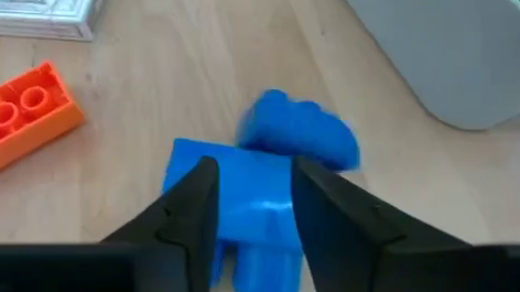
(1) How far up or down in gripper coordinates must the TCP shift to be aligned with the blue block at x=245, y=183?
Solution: 2.3 centimeters down.
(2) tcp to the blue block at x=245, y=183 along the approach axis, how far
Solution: 2.9 centimeters.
